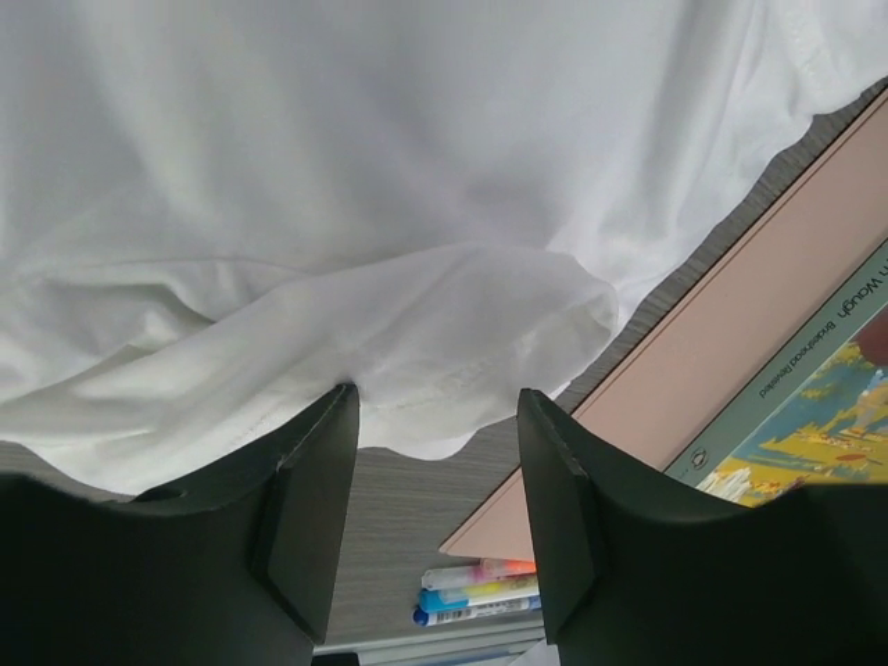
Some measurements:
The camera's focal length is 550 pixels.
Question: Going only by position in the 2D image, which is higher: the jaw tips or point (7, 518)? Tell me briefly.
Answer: The jaw tips are higher in the 2D image.

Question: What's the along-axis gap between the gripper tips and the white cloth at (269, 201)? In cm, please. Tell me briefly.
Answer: Around 2.3 centimetres to go.

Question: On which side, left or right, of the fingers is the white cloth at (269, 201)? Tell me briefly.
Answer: Going by the photo, left.

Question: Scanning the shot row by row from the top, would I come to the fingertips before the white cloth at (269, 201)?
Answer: No.

